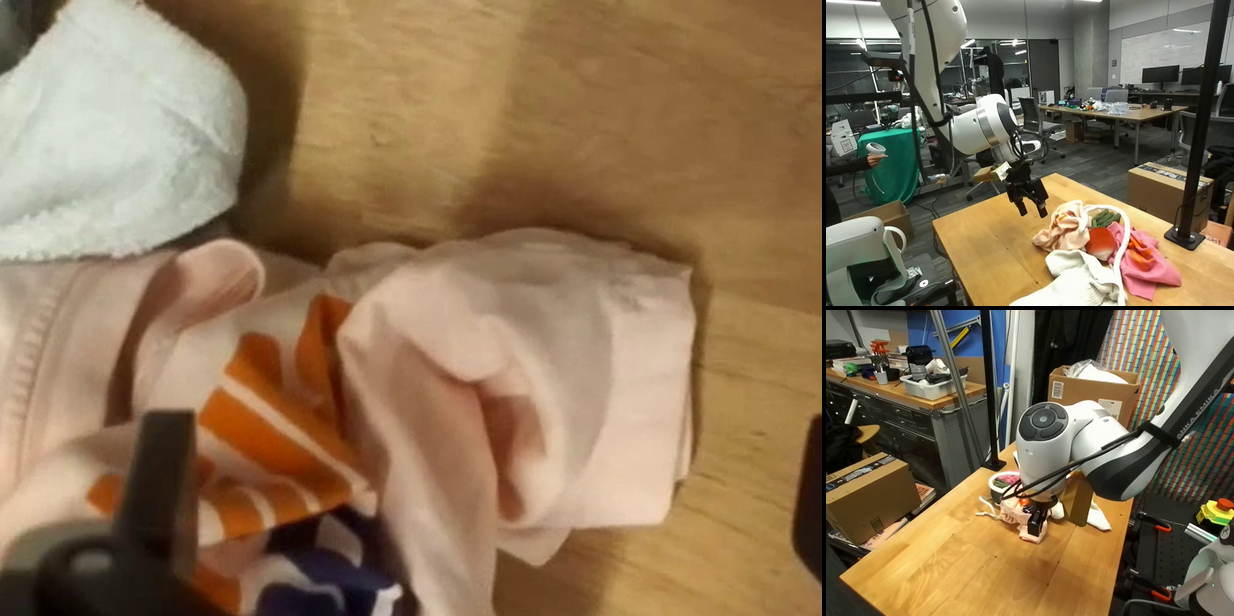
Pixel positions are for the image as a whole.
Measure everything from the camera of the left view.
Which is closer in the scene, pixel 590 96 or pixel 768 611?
pixel 590 96

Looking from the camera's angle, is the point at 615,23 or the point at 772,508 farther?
the point at 772,508

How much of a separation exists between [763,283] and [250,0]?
0.129m

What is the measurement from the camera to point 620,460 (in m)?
0.248

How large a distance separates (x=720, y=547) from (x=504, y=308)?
94 millimetres

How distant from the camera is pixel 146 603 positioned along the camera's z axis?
0.351ft

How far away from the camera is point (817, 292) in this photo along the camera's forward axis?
247 mm

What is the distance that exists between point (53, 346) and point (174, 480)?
10.4cm

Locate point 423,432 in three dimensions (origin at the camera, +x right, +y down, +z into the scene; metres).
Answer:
(0.002, 0.025, 0.230)

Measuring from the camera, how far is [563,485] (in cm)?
24.4

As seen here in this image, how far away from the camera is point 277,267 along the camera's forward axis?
248 mm

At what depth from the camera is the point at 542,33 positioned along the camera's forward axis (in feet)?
0.794

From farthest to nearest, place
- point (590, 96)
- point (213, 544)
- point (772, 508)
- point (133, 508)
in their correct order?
point (772, 508) > point (590, 96) > point (213, 544) > point (133, 508)

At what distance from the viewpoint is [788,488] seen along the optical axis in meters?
0.265

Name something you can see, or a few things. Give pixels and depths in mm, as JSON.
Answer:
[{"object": "peach cloth", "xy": [486, 384], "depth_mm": 237}]

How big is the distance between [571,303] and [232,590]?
0.088 m

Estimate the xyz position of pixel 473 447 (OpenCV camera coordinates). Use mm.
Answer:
(12, 29, 239)

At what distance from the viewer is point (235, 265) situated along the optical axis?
0.245 m
